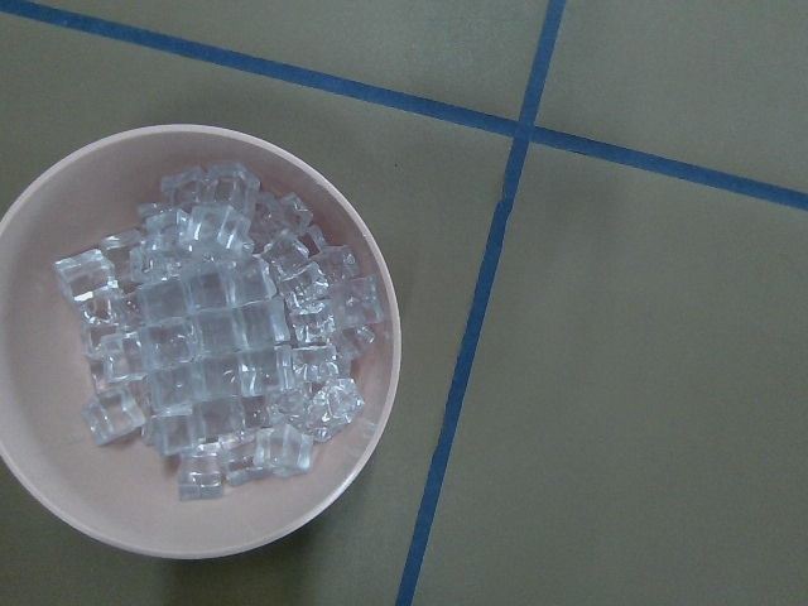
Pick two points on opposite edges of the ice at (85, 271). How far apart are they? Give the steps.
Physical span ~ 2.2 cm
Edges: (79, 254), (93, 294)
Span in the image = sqrt((93 - 79)**2 + (294 - 254)**2) = 42 px
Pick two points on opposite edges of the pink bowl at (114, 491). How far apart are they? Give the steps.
Physical span ~ 19.9 cm
Edges: (200, 126), (200, 557)
Span in the image = 557 - 126 = 431 px
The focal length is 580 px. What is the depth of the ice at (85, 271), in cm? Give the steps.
Depth = focal length * physical span / span in the image = 580 * 2.2 / 42 = 30.4 cm
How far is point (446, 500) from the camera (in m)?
0.37
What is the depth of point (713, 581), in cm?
36.9
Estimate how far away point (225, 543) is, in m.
0.28
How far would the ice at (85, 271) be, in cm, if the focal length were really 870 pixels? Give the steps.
Depth = focal length * physical span / span in the image = 870 * 2.2 / 42 = 45.6 cm
